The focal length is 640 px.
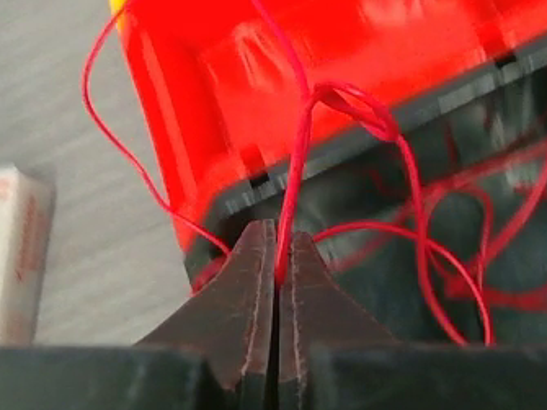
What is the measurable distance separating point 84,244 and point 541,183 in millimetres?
222

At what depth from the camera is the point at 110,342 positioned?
0.314m

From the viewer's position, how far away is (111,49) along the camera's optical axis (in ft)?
1.182

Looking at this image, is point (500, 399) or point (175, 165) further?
point (175, 165)

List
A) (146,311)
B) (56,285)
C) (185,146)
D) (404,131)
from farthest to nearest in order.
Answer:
(56,285) → (146,311) → (185,146) → (404,131)

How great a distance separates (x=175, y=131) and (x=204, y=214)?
6.0cm

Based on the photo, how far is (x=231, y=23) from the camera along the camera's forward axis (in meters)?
0.317

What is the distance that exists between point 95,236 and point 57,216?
0.028 meters

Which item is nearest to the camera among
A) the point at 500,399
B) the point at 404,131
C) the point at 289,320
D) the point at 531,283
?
the point at 500,399

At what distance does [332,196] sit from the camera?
9.42 inches

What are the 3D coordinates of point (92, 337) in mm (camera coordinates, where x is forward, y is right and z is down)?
(318, -88, 64)

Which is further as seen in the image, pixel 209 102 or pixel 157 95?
pixel 209 102

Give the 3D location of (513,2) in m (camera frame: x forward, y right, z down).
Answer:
(0.252, 0.098, -0.082)

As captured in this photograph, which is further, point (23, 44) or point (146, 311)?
point (23, 44)

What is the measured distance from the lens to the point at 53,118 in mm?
362

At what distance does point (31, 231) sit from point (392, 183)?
7.49 inches

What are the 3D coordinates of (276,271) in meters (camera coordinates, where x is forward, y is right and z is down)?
(0.116, 0.001, 0.012)

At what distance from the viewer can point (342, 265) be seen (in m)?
0.279

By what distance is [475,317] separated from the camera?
25.4cm

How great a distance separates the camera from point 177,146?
0.903ft

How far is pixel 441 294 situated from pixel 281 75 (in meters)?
0.131

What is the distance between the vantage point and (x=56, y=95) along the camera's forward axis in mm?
366

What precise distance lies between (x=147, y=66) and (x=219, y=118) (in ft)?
0.150
